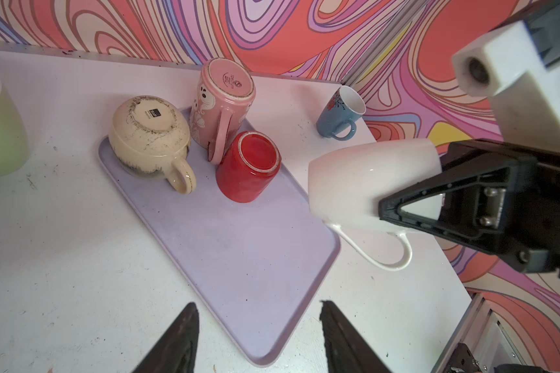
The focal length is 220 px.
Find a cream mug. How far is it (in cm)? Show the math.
Position in the image: (149, 133)
Edges: (144, 177), (173, 105)
Size in the image = sqrt((173 - 144)^2 + (177 - 105)^2) = 78 px
Physical size ≈ 9.7 cm
Distance from the camera = focal length * physical size / size in the image = 220 * 9.7 / 78 = 27.4 cm
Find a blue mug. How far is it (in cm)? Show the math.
Position in the image: (346, 109)
Edges: (326, 106), (355, 121)
Size in the image = sqrt((355 - 326)^2 + (121 - 106)^2) = 33 px
Physical size ≈ 7.6 cm
Distance from the camera = focal length * physical size / size in the image = 220 * 7.6 / 33 = 50.7 cm
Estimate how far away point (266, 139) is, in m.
0.35
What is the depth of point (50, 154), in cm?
28.8
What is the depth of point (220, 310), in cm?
29.8
